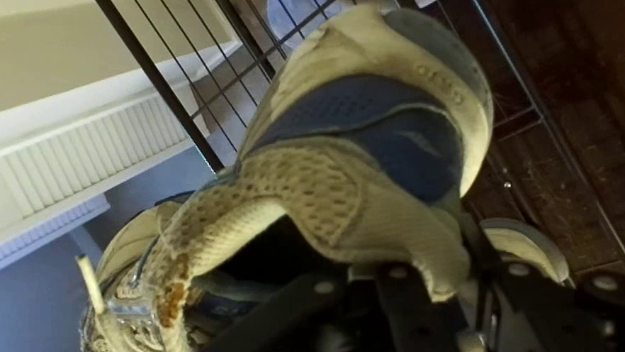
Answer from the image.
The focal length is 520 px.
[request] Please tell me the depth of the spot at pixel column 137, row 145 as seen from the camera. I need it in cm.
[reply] Estimated at 169.2 centimetres.
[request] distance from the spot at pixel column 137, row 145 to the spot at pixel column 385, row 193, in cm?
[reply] approx 166.7 centimetres
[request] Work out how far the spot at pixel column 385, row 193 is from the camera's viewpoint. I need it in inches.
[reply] Roughly 5.1 inches from the viewpoint.
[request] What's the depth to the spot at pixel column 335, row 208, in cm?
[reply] About 12.9 centimetres.
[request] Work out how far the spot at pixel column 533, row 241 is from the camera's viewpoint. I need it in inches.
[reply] That's 15.9 inches.
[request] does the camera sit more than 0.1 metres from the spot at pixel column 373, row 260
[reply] Yes
